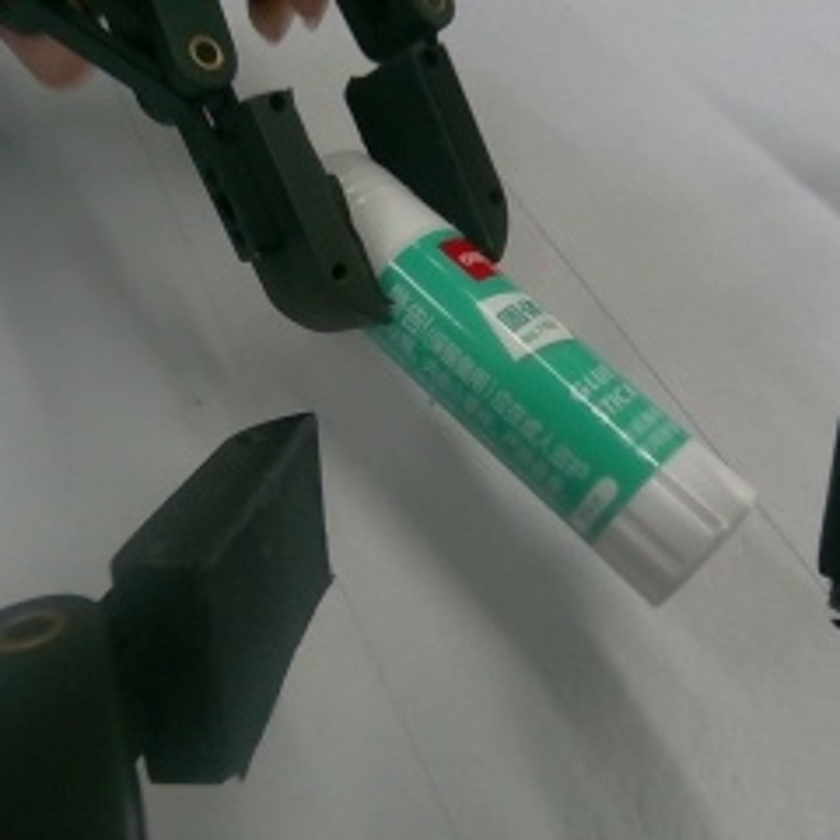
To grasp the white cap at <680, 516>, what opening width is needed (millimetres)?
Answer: 14mm.
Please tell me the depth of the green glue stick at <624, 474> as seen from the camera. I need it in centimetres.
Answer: 11.6cm.
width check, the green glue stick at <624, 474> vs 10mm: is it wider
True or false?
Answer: True.
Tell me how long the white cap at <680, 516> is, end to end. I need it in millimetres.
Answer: 24mm.
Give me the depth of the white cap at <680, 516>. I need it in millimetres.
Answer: 115mm.
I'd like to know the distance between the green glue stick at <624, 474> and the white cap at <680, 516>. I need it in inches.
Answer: 0.4in.
